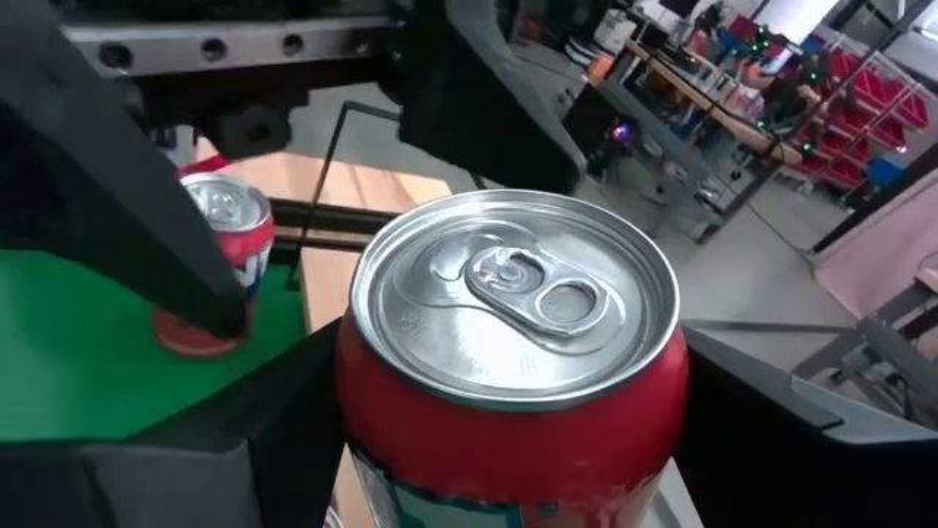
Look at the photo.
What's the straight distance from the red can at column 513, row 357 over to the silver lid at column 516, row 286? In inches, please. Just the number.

0.6

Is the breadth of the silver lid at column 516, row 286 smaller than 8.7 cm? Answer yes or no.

yes

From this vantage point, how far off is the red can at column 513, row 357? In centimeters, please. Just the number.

6.9

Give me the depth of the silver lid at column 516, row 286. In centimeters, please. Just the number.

7.9

